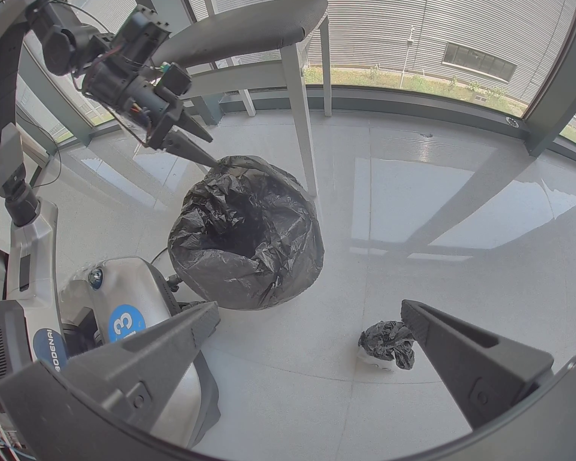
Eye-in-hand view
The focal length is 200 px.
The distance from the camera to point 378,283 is 18.0 inches.
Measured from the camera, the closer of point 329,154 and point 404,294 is point 404,294.
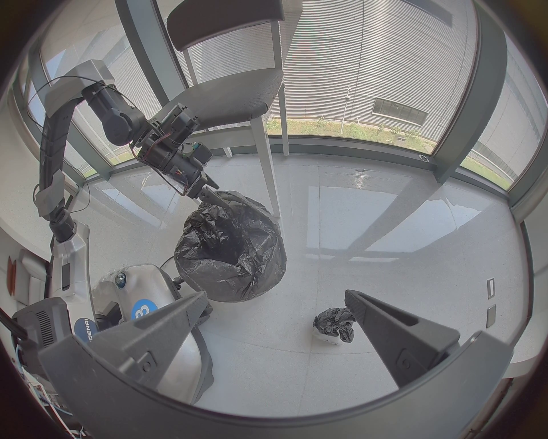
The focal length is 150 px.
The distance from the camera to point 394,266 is 17.5 inches.
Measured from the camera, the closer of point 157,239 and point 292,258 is point 292,258.
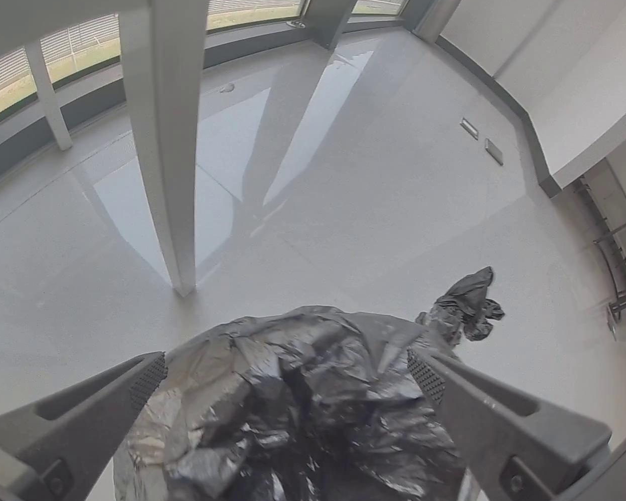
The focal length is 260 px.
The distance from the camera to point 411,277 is 21.2 inches.
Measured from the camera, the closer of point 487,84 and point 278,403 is point 278,403.
